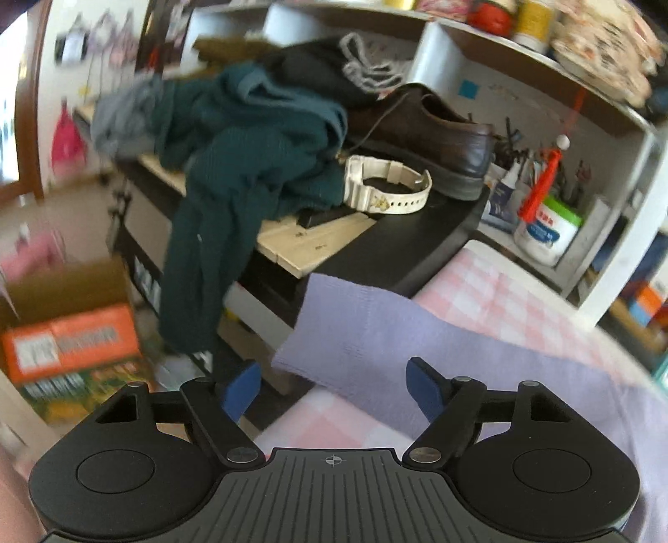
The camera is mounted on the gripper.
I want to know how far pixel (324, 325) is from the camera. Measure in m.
Around 0.175 m.
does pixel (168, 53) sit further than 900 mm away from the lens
Yes
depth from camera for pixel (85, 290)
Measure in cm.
It's about 58.1 cm away.
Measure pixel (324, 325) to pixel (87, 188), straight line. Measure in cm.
approx 197.3 cm
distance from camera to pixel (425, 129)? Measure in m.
It's roughly 0.290 m from the lens.
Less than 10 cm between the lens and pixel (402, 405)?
No
